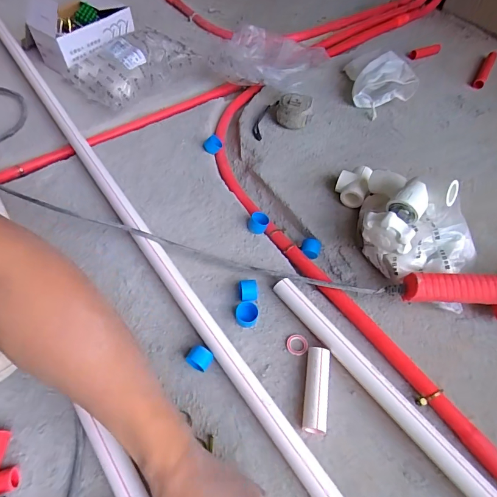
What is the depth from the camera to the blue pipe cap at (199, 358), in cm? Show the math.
Edge pixels: (188, 350), (210, 365)
Physical size across the view ≈ 3.1 cm
Size in the image = √((210 − 188)² + (365 − 350)²) = 27 px
Focal length ≈ 360 px
Distance from the camera = focal length × physical size ÷ size in the image = 360 × 3.1 ÷ 27 = 41.3 cm
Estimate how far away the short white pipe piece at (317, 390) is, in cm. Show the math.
Edge pixels: (317, 346), (313, 433)
Physical size across the view ≈ 9.9 cm
Size in the image = √((317 − 313)² + (433 − 346)²) = 87 px
Distance from the camera = focal length × physical size ÷ size in the image = 360 × 9.9 ÷ 87 = 41.0 cm
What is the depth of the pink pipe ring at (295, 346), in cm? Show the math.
Edge pixels: (285, 346), (308, 346)
Physical size across the view ≈ 2.9 cm
Size in the image = 308 − 285 = 23 px
Distance from the camera = focal length × physical size ÷ size in the image = 360 × 2.9 ÷ 23 = 45.4 cm
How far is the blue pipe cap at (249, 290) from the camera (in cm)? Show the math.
Edge pixels: (249, 279), (249, 302)
Physical size across the view ≈ 2.9 cm
Size in the image = 302 − 279 = 23 px
Distance from the camera = focal length × physical size ÷ size in the image = 360 × 2.9 ÷ 23 = 45.4 cm
